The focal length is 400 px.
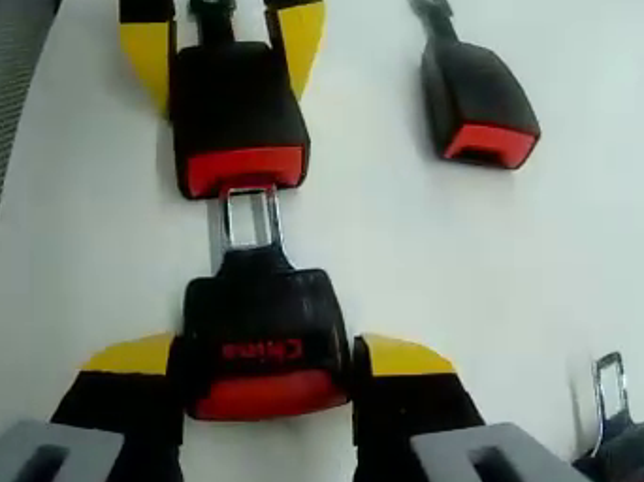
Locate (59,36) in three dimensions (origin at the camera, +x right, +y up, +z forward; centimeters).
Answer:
(-16.1, 12.4, 18.4)

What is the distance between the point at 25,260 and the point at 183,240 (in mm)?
69

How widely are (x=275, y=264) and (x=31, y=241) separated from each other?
0.104 meters

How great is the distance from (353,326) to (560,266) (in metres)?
0.119

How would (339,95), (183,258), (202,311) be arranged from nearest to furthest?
(202,311), (183,258), (339,95)

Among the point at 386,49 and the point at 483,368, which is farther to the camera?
the point at 386,49

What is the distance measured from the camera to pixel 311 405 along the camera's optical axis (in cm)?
12.0

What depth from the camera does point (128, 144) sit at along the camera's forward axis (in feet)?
0.539

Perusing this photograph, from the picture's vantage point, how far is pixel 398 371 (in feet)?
0.321

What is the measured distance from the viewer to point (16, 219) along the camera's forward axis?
0.448 feet

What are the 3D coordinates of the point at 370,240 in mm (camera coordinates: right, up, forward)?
(20, 0, 169)

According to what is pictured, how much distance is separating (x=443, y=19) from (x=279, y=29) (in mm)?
150

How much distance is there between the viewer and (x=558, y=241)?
190 millimetres

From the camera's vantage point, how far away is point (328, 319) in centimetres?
12.7

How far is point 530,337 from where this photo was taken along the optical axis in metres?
0.164

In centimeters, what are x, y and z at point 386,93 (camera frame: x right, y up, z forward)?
(3.8, 8.0, 21.0)

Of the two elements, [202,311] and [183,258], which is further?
[183,258]

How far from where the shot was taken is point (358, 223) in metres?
0.171

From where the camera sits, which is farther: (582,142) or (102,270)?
(582,142)

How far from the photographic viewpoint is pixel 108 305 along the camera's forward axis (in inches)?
5.25

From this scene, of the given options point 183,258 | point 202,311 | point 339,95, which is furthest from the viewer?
point 339,95

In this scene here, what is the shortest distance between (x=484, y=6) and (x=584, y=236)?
20.8cm

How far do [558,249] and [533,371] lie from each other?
0.068 meters
